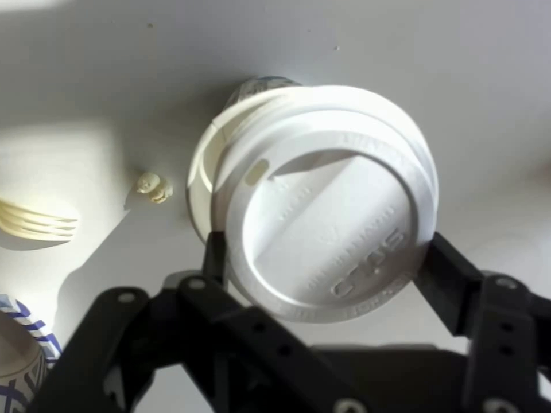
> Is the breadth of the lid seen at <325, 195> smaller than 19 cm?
yes
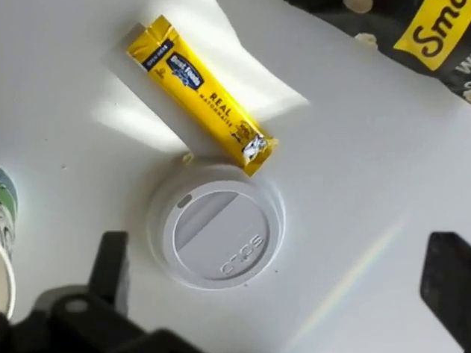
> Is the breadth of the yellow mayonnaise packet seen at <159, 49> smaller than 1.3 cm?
no
